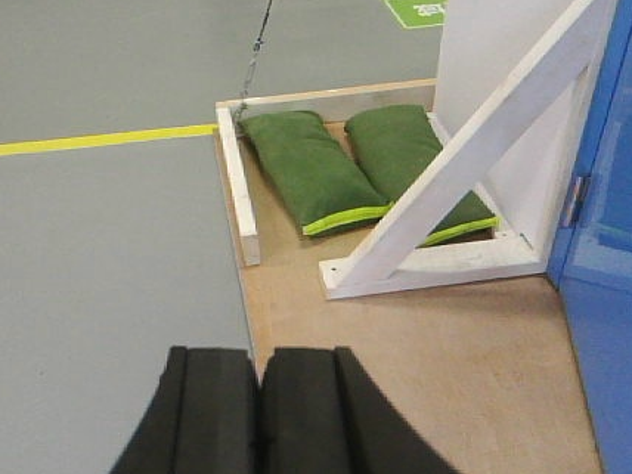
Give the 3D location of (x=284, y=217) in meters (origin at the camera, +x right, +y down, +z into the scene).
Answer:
(-0.067, -0.040, 1.543)

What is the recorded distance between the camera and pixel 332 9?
8.106 feet

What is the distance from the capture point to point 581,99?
1.193m

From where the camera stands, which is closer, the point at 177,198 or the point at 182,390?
the point at 182,390

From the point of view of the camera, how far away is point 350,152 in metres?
1.722

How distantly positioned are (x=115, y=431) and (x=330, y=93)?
39.36 inches

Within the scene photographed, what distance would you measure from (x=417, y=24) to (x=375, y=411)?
2.393 meters

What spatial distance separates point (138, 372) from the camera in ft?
4.068

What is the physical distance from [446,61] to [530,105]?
0.577 metres

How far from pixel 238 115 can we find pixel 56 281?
1.996ft

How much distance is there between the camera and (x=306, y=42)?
2.284 m

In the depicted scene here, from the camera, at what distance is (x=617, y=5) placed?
3.520ft

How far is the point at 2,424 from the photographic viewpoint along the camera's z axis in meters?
1.155

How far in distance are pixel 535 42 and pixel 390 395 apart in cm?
65.3

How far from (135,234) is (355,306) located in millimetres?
506

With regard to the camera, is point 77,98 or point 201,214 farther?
point 77,98

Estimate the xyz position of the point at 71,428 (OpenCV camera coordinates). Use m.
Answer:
(-0.387, 0.304, 1.153)

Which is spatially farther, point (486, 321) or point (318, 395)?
point (486, 321)

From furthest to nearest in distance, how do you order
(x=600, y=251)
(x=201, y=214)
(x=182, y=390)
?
(x=201, y=214), (x=600, y=251), (x=182, y=390)

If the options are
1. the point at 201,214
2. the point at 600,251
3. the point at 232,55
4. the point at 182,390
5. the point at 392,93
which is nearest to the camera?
the point at 182,390

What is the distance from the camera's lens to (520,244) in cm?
142.7

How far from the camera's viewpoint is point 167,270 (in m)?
1.441

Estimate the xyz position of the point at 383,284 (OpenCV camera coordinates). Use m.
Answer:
(0.121, 0.086, 1.358)
